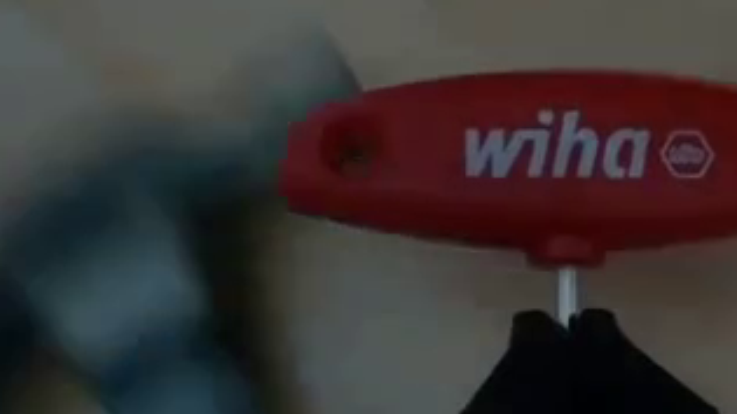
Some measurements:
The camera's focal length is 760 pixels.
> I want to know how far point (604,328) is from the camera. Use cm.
That's 9.5 cm.
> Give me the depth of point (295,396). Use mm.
About 141 mm.
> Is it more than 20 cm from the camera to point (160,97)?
no
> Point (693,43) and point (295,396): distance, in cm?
I'd say 10.4 cm.
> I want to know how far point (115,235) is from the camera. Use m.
0.139 m from the camera.
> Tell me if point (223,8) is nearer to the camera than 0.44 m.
yes
